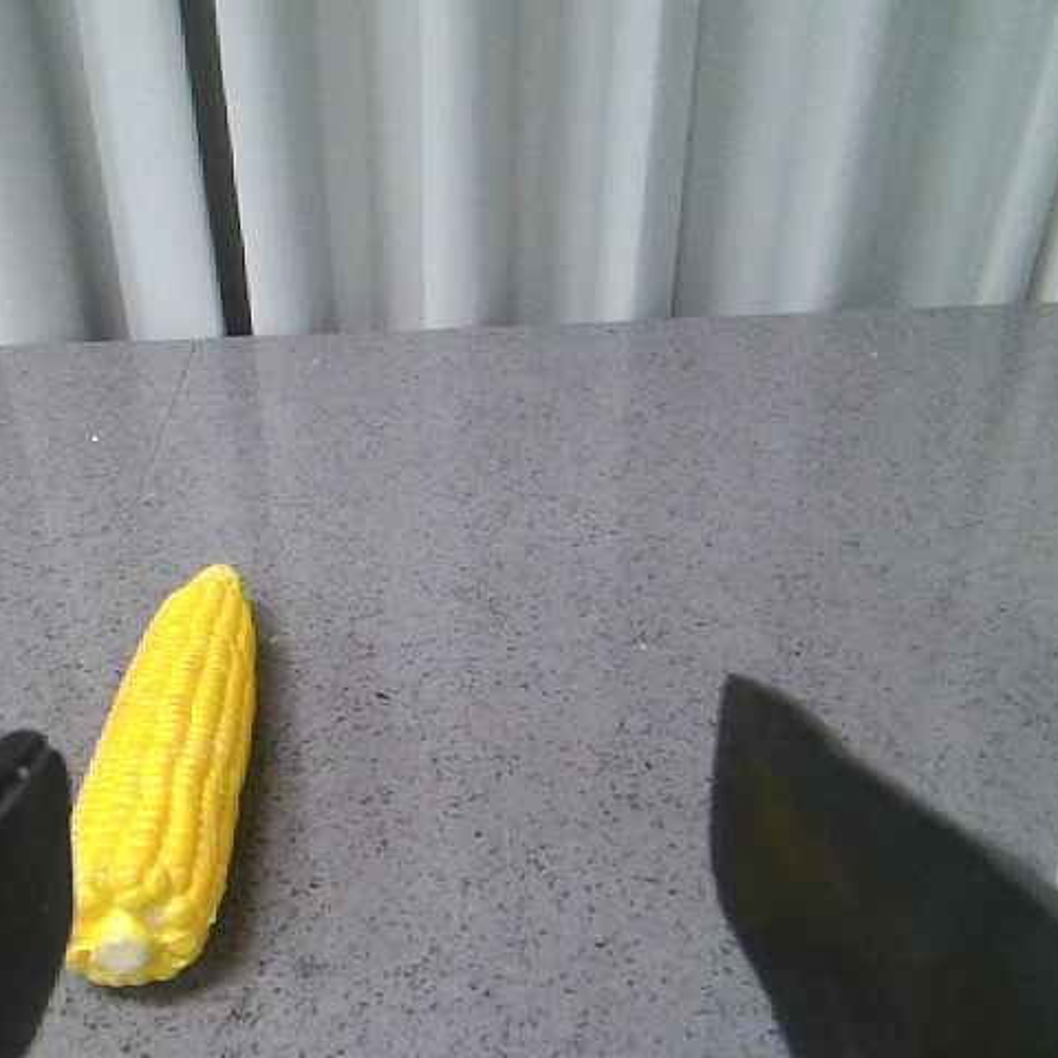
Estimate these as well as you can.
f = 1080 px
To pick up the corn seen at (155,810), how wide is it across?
4.4 centimetres wide.
